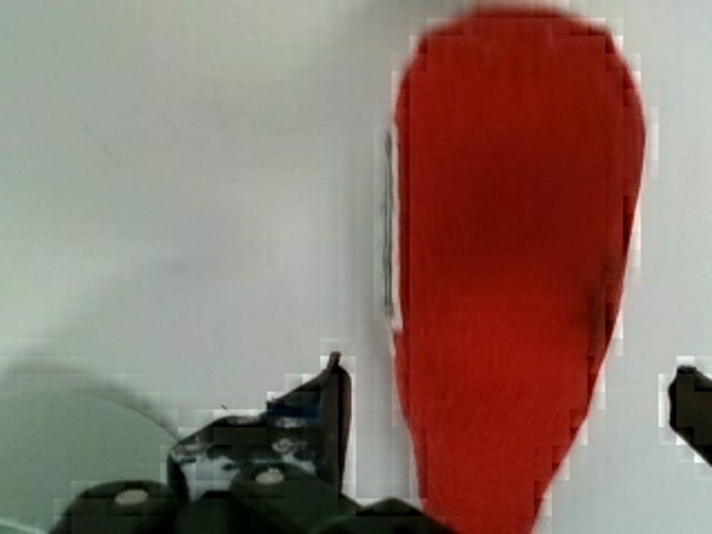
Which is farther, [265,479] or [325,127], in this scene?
[325,127]

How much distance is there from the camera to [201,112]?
0.224m

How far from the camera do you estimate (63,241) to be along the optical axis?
0.741 ft

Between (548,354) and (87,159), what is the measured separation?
0.160m

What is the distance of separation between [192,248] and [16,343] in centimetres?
6.6

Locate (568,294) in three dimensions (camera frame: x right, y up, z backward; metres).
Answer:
(0.066, -0.009, -0.210)

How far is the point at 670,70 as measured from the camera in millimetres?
217

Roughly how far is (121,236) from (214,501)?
0.140 meters

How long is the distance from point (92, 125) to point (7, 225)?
43 mm

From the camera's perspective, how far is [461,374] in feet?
0.704

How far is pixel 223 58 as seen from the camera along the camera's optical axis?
8.76 inches

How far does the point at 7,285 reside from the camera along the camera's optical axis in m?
0.227

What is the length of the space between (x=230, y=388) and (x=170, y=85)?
0.333 feet

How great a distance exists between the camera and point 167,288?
225 millimetres

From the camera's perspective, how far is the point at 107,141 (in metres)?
0.225

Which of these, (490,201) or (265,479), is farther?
(490,201)

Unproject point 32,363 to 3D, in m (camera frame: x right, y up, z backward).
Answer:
(-0.107, -0.032, -0.232)

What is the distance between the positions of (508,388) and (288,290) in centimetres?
7.7

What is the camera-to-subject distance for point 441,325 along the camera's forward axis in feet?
0.704

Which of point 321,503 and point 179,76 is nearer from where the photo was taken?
point 321,503

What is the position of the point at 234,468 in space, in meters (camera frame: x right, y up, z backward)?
(-0.019, -0.031, -0.107)
